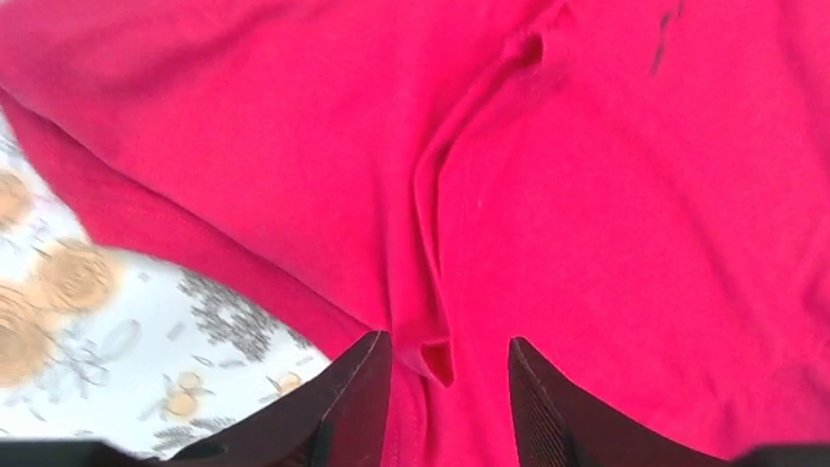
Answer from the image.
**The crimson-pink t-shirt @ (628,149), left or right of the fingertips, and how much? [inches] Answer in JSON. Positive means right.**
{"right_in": 3.1}

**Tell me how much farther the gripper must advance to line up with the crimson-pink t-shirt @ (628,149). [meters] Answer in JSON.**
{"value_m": 0.122}

